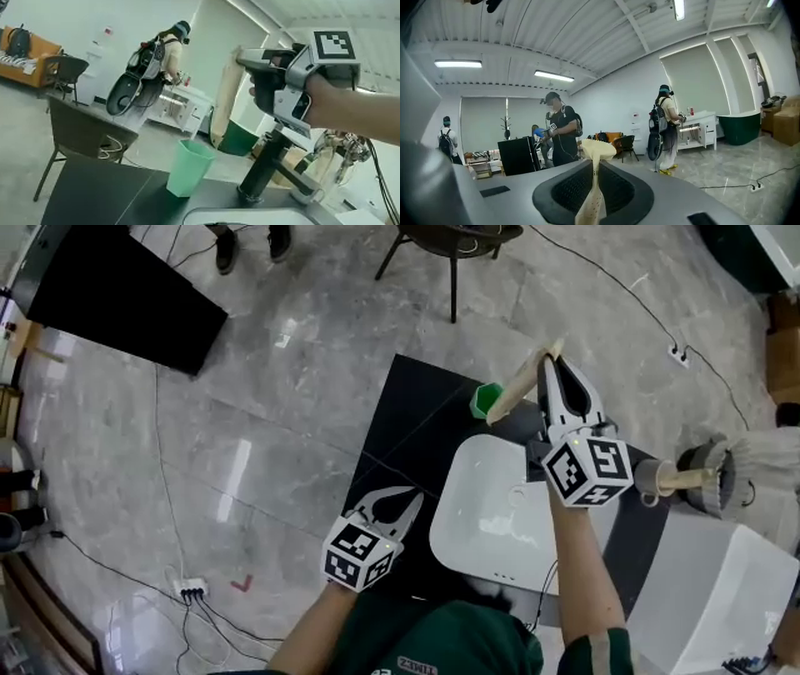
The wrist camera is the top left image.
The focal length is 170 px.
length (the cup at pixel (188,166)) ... 108mm
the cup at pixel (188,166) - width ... 59mm
